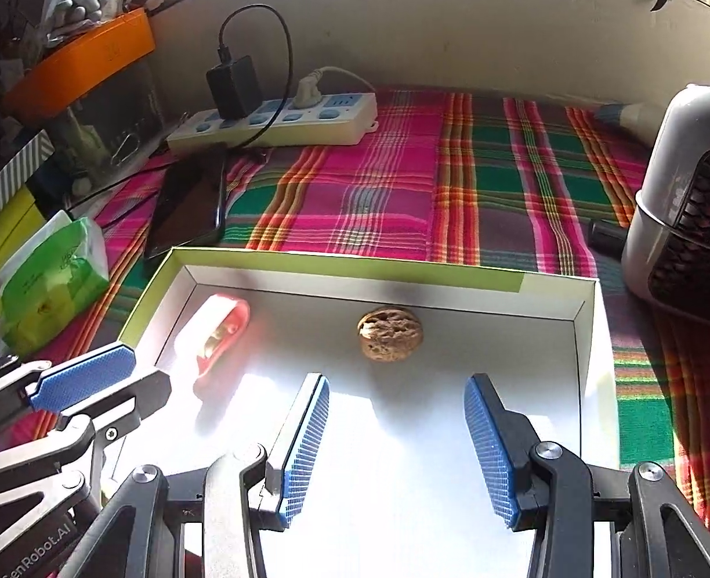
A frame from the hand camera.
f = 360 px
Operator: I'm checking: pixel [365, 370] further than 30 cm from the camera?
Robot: No
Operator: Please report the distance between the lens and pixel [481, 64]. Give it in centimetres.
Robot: About 34.3 cm
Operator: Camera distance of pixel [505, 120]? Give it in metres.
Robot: About 0.317 m
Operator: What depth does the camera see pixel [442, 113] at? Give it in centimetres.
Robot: About 33.8 cm
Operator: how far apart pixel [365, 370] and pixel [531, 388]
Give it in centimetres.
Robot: About 8.2 cm
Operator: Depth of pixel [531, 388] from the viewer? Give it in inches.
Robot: About 5.9 in
